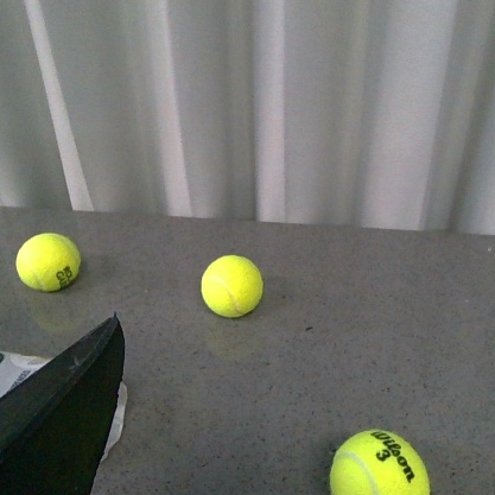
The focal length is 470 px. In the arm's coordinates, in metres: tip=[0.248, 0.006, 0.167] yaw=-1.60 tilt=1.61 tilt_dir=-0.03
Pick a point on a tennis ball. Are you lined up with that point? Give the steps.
Tennis ball: at (378, 471)
Where the gripper would land if it went straight down: below the picture
Offset right in the picture ≈ 0.053 m
Offset up in the picture ≈ 0.121 m
Picture right, in the arm's axes = (cos(yaw), sin(yaw)) = (cos(-1.60), sin(-1.60)) = (-0.029, -1.000)
Picture up, in the arm's axes = (-sin(yaw), cos(yaw)) = (1.000, -0.029)
Move = offset right · picture right + offset up · picture up = 0.053 · (-0.029, -1.000) + 0.121 · (1.000, -0.029) = (0.119, -0.057) m
Target = tip + move = (0.248, 0.006) + (0.119, -0.057) = (0.367, -0.051) m
Length of the move = √(0.119² + (-0.057)²) = 0.132 m
Lined up (within 0.02 m)? 0.132 ≥ 0.02, so no
